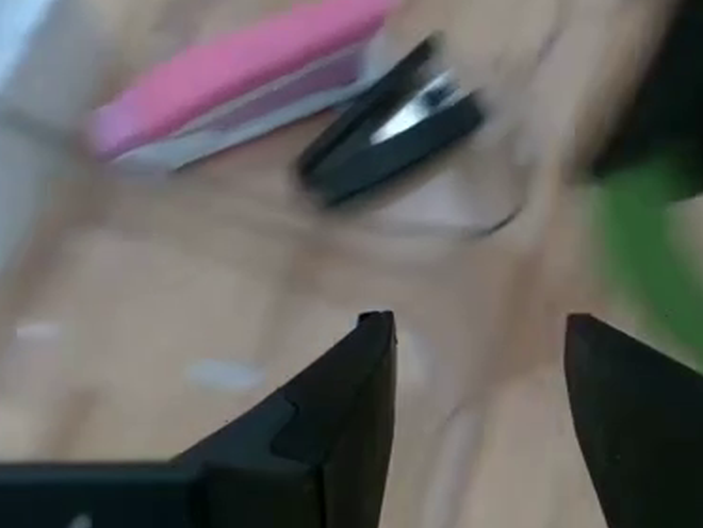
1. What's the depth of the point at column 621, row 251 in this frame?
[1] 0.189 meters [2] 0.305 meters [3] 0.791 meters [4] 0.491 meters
[1] 0.189 meters
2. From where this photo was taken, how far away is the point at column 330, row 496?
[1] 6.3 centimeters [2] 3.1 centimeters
[1] 6.3 centimeters
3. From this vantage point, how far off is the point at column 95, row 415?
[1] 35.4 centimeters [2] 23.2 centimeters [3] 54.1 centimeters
[1] 35.4 centimeters
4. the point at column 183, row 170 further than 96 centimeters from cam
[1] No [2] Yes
[1] No
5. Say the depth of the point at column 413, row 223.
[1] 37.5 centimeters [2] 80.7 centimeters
[1] 37.5 centimeters
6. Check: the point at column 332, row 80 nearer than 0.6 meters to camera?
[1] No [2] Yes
[2] Yes
